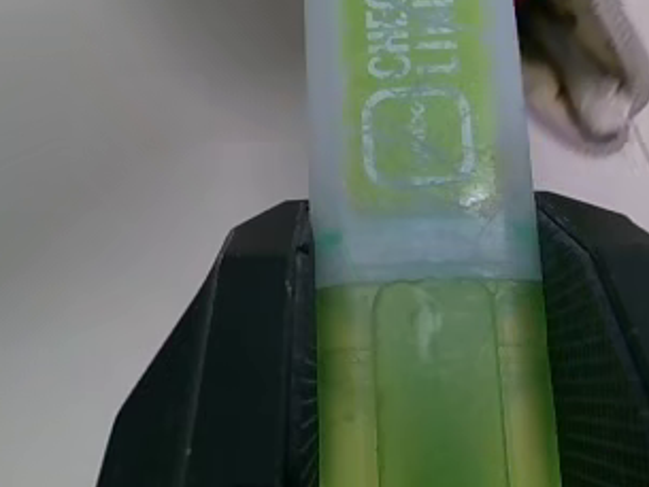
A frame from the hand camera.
Question: How far into the scene is the highlighter at pixel (x=418, y=156), counting from the camera? Use cm. Digits only.
Answer: 8.7

Question: What's the spatial distance between the highlighter at pixel (x=418, y=156) and point (x=333, y=464)? Use cm. Digits only.
Answer: 3.2

Question: What's the range from the camera to point (x=592, y=309)? Use cm. Digits only.
Answer: 7.2

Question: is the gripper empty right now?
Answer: No, it's holding something.

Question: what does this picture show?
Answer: A close-up of a black two-finger gripper holding a translucent green and whitish object with a scuffed lime-green label, over a plain pale surface.

Question: What's the distance to point (x=313, y=224) from the camera position? Use cm. Digits only.
Answer: 8.8

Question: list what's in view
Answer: Two black gripper fingers, a green and whitish translucent object with a worn label, a pale surface, and a blurry beige and dark item at the top right.

